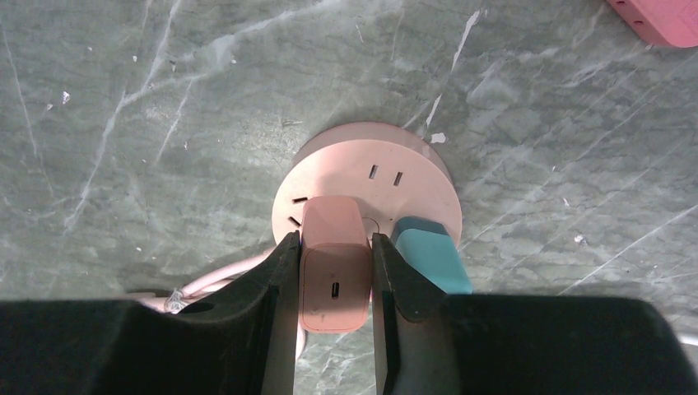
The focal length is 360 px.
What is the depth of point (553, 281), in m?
0.23
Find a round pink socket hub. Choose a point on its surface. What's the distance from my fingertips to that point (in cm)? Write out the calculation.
Where the fingertips would meet: pixel (341, 240), depth ≈ 14.9 cm
Round pink socket hub: pixel (367, 162), depth ≈ 16.8 cm
Forward = object depth - fingertip depth = 16.8 - 14.9 = 1.9 cm
Right of the fingertips ≈ 1.1 cm
Down from the fingertips ≈ -3.4 cm
Total distance = sqrt(forward^2 + right^2 + down^2) = sqrt(1.9^2 + 1.1^2 + (-3.4)^2) = 4.0 cm
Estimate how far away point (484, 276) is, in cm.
23.6
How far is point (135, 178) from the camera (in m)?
0.22
